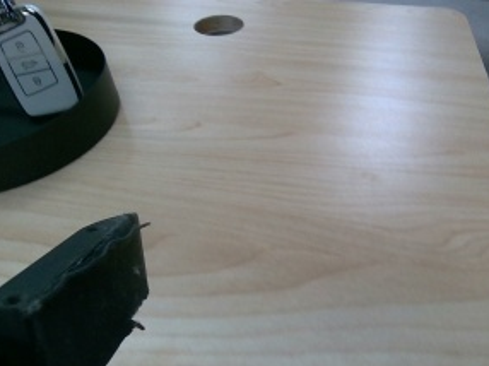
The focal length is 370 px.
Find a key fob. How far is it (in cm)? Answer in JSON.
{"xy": [21, 38], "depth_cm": 22.6}
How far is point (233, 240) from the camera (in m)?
0.196
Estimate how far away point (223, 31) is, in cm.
36.8
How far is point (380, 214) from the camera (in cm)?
20.9
